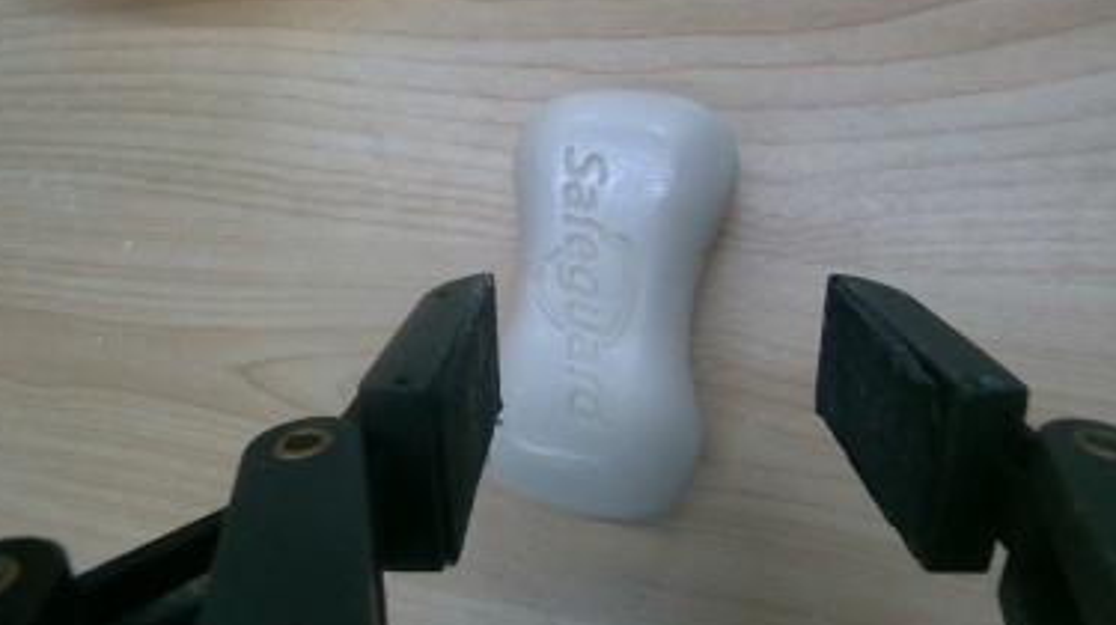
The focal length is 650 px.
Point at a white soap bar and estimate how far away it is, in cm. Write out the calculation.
Position in the image: (626, 162)
Opposite edges: (580, 512), (635, 93)
Apparent span = √((635 − 580)² + (512 − 93)²) = 423 px
Physical span ≈ 9.1 cm
Distance from the camera = focal length × physical span / apparent span = 650 × 9.1 / 423 = 14.0 cm
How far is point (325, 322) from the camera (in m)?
0.179
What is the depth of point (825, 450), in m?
0.147
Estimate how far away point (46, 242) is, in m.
0.203
